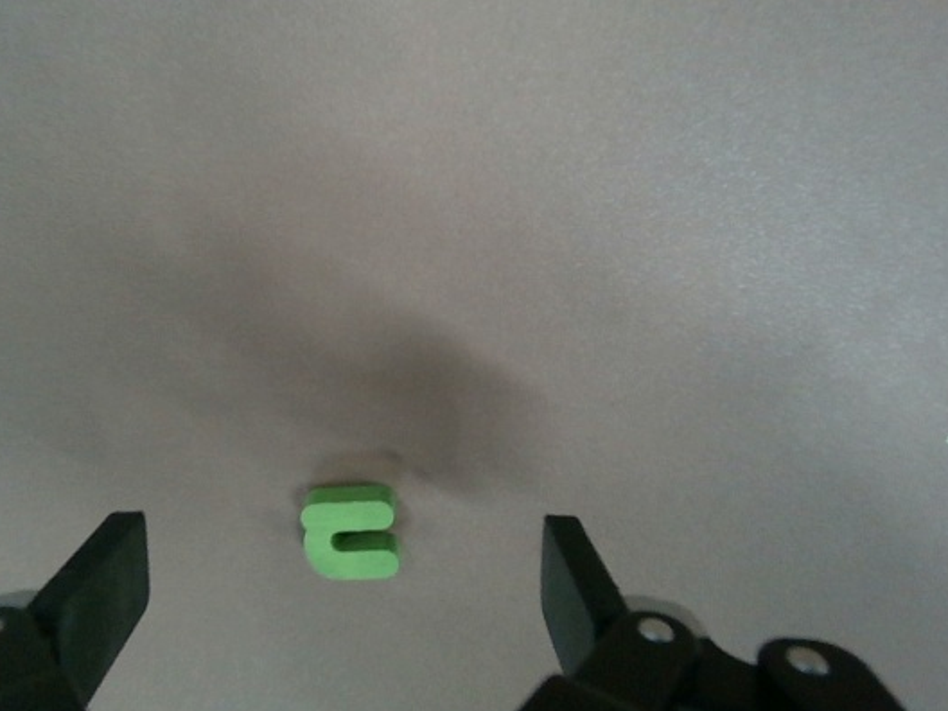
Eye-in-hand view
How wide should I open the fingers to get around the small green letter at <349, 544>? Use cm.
2.1 cm
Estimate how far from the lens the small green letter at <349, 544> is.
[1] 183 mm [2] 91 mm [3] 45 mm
[1] 183 mm
